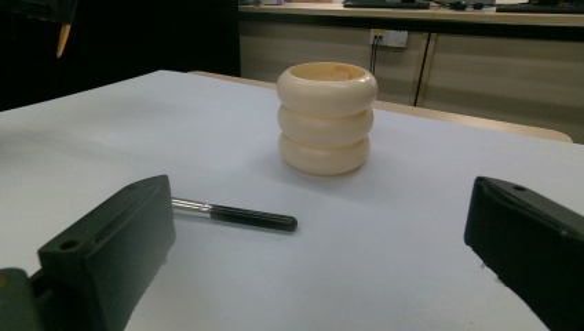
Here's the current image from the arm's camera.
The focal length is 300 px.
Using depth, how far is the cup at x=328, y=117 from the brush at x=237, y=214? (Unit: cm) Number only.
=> 12.1
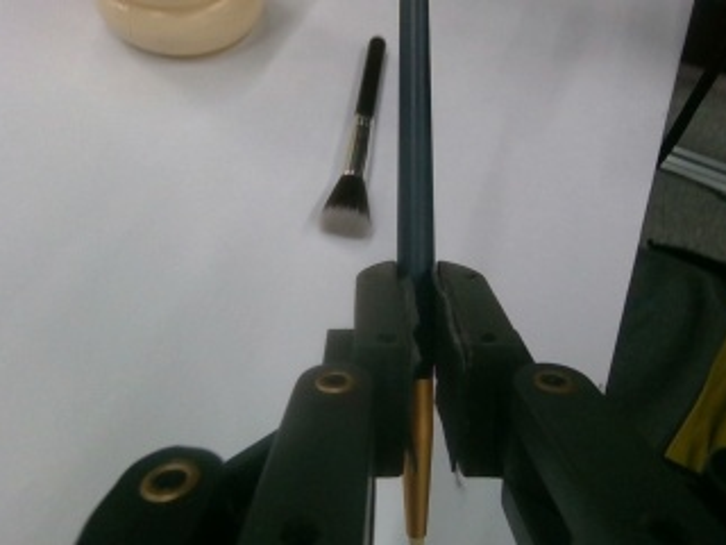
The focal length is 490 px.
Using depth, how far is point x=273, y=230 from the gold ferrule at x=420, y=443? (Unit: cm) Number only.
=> 17.8
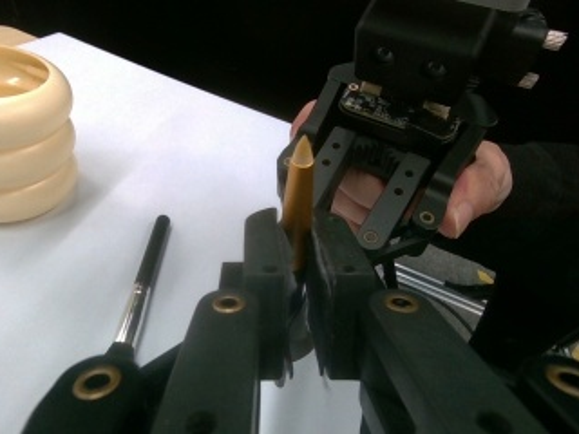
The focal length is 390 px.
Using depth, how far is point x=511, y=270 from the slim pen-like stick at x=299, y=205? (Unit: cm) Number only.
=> 26.5
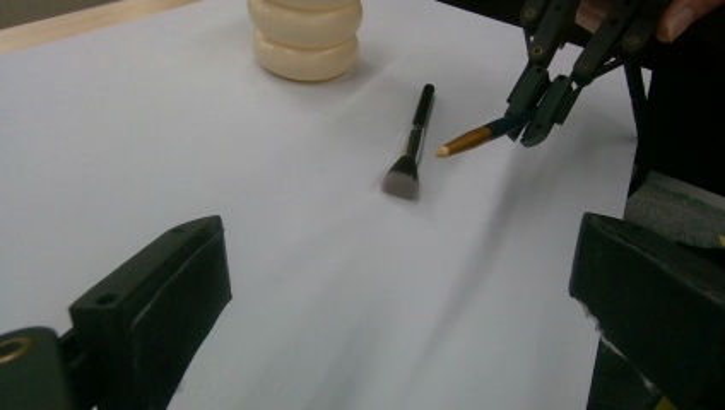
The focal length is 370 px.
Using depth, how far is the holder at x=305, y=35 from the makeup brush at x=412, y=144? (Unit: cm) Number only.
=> 13.1
